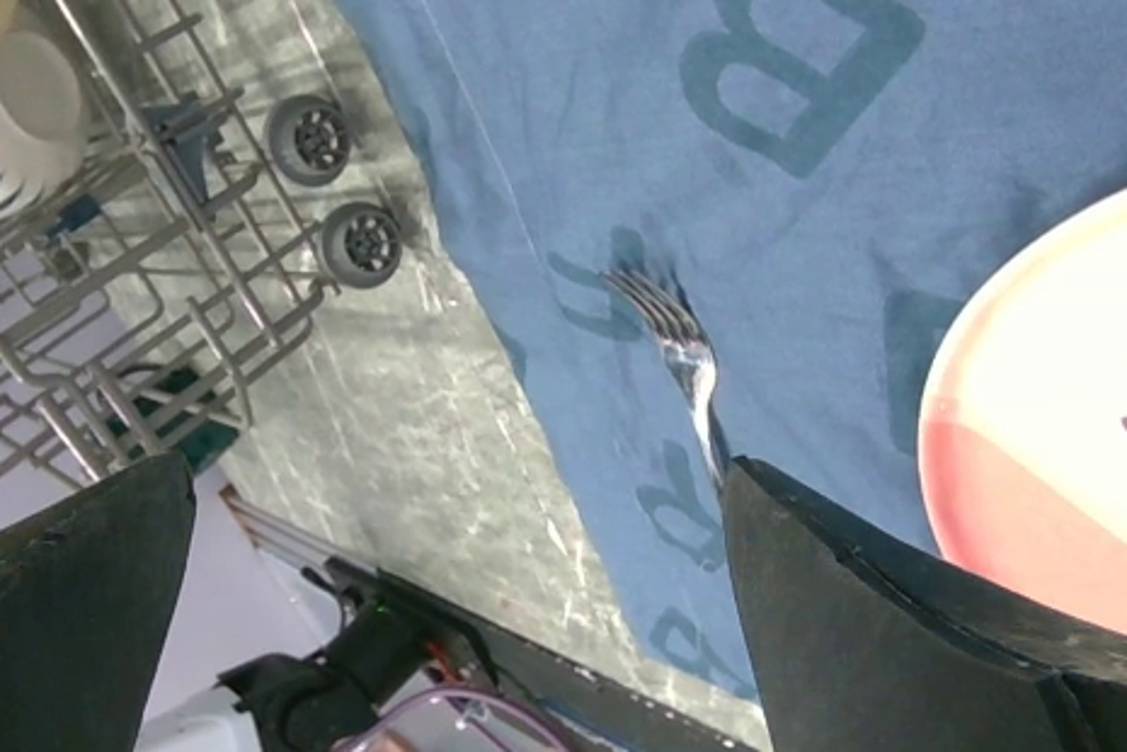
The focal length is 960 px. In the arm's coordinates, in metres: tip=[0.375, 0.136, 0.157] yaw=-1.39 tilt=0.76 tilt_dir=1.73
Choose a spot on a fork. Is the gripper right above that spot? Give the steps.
Fork: at (679, 338)
Going straight down, the gripper lands at: (888, 113)
Offset right in the image ≈ -0.039 m
Offset up in the image ≈ -0.105 m
Image right, in the arm's axes = (cos(yaw), sin(yaw)) = (cos(-1.39), sin(-1.39)) = (0.180, -0.984)
Image up, in the arm's axes = (-sin(yaw), cos(yaw)) = (0.984, 0.180)
Move = offset right × image right + offset up × image up = -0.039 × (0.180, -0.984) + (-0.105) × (0.984, 0.180) = (-0.110, 0.019) m
New position = tip + move = (0.375, 0.136) + (-0.110, 0.019) = (0.265, 0.155) m
Distance to move = √((-0.110)² + 0.019²) = 0.112 m
Lined up (within 0.02 m)? 0.112 ≥ 0.02, so no
